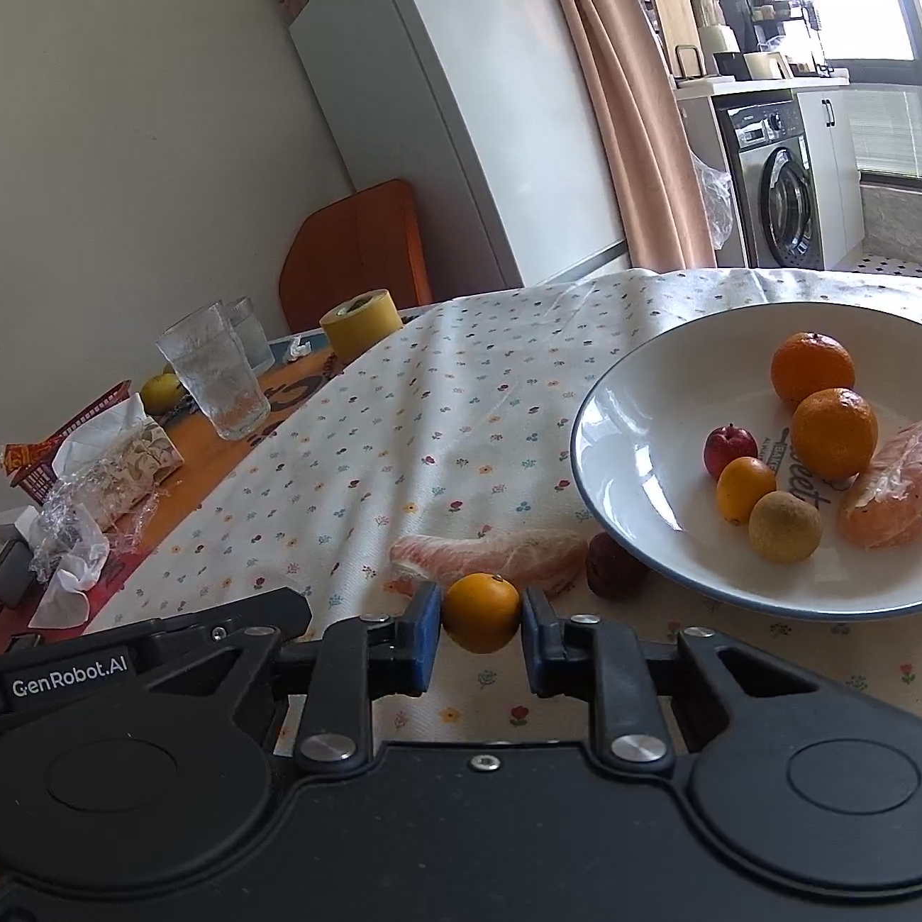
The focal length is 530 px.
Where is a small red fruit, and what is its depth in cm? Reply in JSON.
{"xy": [730, 443], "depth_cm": 20.5}
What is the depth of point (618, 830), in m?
0.043
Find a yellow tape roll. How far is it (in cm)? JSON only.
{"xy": [368, 318], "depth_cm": 51.1}
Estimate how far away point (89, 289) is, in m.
0.930
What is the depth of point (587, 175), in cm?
100.0
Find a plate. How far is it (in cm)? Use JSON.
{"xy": [644, 424], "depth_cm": 24.3}
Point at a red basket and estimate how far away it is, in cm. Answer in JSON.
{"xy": [37, 478], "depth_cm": 51.5}
